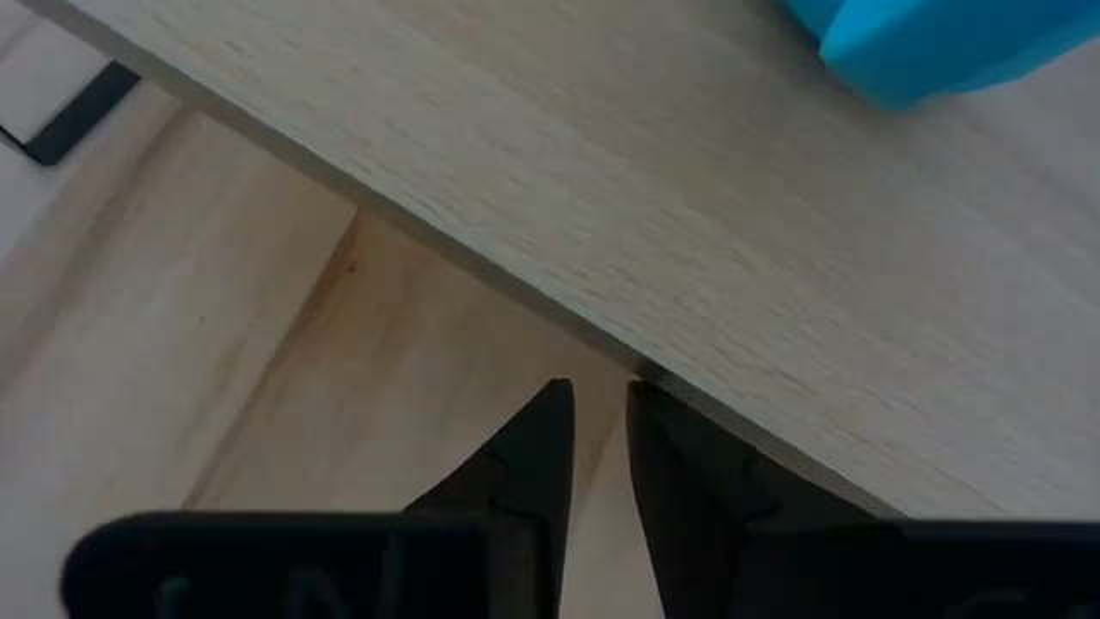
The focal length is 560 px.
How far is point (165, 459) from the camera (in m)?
0.200
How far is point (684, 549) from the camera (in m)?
0.075
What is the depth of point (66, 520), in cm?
18.8
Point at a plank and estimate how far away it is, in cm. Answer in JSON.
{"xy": [128, 392], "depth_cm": 20.1}
